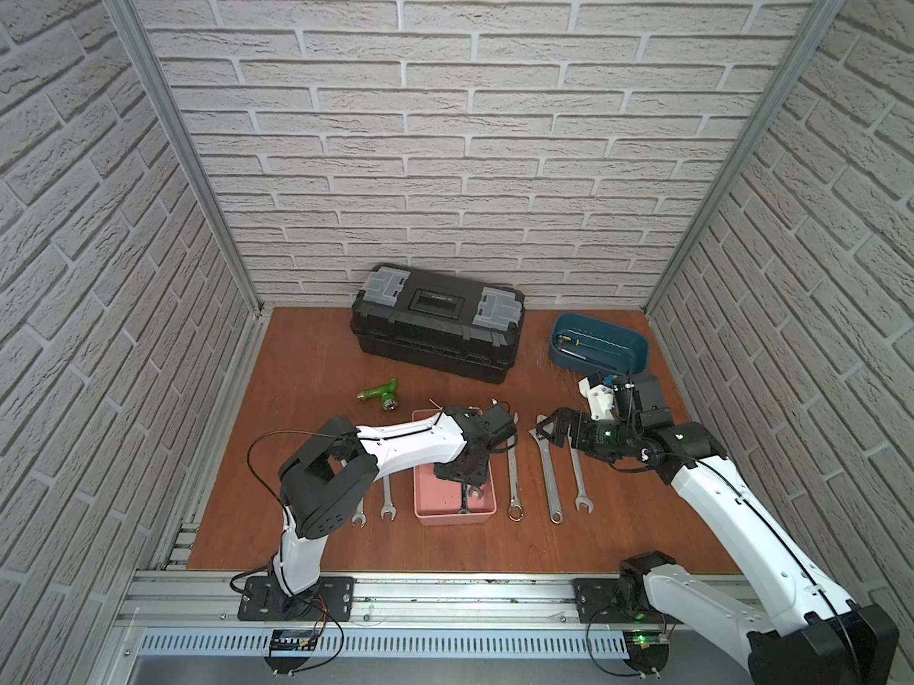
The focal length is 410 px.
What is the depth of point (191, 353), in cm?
94.3
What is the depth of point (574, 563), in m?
0.802
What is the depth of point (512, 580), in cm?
78.6
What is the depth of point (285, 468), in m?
0.518
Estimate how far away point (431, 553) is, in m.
0.807
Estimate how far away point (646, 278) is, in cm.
118.8
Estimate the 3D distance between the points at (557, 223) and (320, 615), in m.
1.002
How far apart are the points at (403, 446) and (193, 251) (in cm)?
74.2
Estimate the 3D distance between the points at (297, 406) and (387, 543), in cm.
39.9
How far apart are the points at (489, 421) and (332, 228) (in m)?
0.665
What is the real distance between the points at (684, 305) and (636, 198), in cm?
33.1
